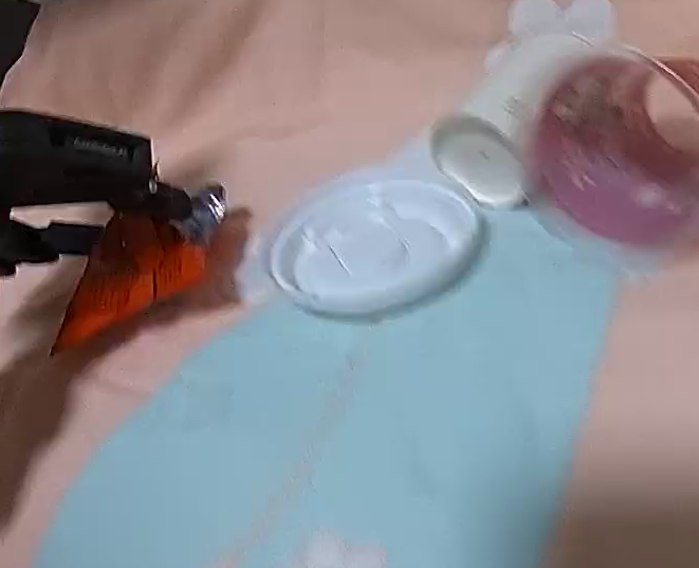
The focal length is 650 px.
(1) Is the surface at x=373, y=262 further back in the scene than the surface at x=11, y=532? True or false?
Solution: True.
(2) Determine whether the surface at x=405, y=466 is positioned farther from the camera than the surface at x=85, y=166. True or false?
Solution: False.
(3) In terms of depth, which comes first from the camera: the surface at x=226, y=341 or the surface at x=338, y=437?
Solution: The surface at x=338, y=437.
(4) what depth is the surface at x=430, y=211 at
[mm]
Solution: 315 millimetres.
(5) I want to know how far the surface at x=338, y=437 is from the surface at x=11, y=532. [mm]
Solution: 142 millimetres.
